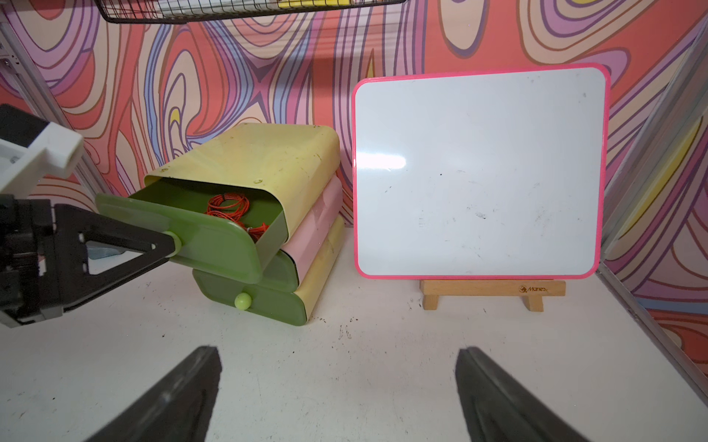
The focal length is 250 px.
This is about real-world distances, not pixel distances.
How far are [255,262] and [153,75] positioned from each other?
529mm

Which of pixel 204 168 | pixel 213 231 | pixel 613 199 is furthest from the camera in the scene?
pixel 613 199

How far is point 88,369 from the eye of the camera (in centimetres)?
35.3

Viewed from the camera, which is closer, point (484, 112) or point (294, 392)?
point (294, 392)

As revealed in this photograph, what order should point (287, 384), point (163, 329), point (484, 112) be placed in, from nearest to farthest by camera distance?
point (287, 384) → point (484, 112) → point (163, 329)

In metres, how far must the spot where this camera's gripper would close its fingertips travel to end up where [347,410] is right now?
0.259

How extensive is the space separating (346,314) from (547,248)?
31.3cm

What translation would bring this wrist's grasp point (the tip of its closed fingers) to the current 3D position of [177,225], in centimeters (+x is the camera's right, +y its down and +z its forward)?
(-16.0, -4.6, 14.6)

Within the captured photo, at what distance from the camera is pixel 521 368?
1.052ft

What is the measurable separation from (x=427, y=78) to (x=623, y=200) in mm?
423

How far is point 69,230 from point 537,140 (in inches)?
20.38

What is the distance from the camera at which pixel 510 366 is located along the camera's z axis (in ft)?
1.061

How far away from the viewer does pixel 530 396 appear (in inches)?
2.65

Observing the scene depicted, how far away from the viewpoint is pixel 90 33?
492mm

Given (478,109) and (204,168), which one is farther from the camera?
(478,109)

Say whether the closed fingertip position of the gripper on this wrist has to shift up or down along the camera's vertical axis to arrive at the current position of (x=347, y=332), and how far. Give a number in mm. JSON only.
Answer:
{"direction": "down", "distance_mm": 107}

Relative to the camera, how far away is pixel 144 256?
21.8cm

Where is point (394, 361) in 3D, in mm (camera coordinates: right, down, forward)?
(72, 180, 338)

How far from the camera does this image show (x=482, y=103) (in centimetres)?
35.3

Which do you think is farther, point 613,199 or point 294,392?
point 613,199

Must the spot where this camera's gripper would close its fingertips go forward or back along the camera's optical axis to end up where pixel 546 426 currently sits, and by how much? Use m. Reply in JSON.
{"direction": "back", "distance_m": 0.037}

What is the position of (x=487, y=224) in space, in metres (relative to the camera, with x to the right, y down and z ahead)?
(0.216, 0.005, 0.367)

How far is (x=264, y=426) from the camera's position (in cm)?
28.9

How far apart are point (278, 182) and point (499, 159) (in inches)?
12.30

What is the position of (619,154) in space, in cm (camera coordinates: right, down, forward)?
(49.0, -10.9, 43.5)

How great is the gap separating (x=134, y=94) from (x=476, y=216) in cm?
72.4

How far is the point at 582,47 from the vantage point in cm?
37.5
